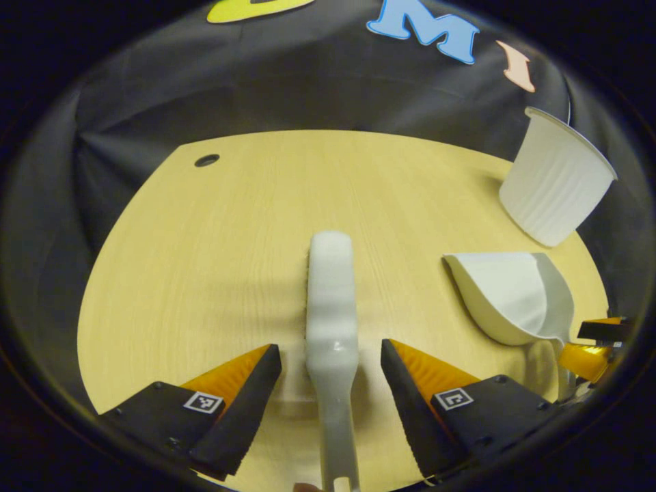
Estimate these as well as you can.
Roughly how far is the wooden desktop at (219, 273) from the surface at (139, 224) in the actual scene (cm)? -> About 21 centimeters, straight-line.
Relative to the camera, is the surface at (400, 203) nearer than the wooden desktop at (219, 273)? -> No.
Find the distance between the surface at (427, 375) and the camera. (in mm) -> It's 82 millimeters away.
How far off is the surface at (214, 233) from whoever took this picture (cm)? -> Roughly 26 centimeters.
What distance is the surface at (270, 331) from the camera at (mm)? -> It's roughly 186 millimeters from the lens.
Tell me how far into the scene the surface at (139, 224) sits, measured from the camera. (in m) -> About 0.26 meters.
